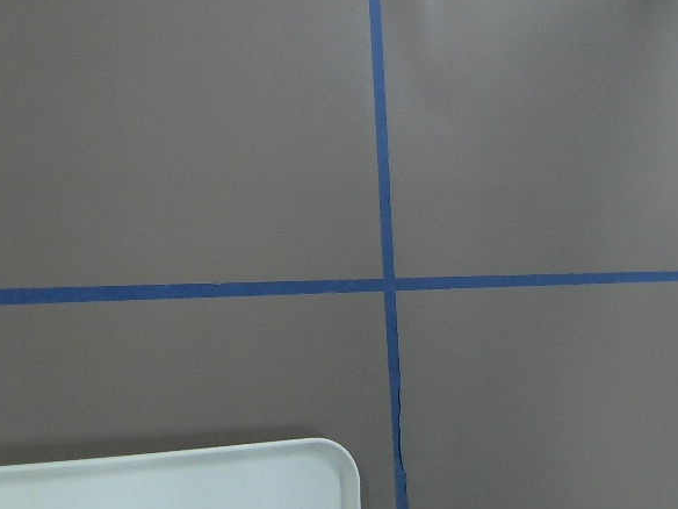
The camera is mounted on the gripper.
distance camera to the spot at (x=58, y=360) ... 34.3 centimeters.
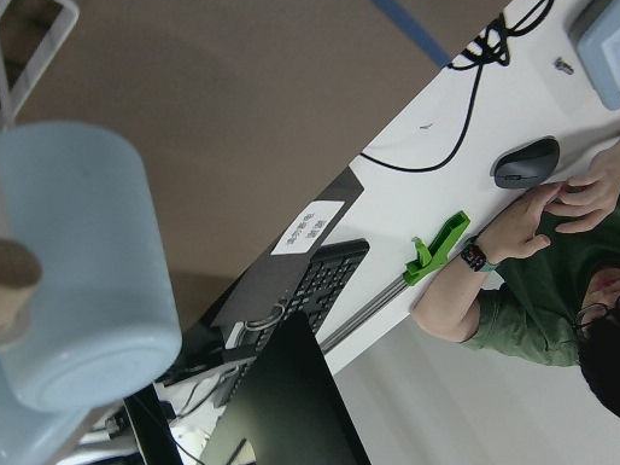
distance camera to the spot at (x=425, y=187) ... 75.9 centimeters.
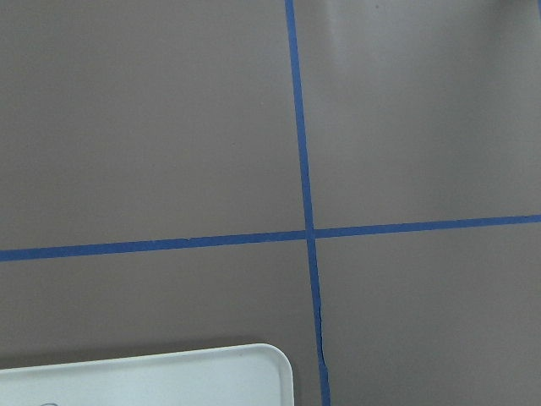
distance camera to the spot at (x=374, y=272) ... 45.0 centimeters.
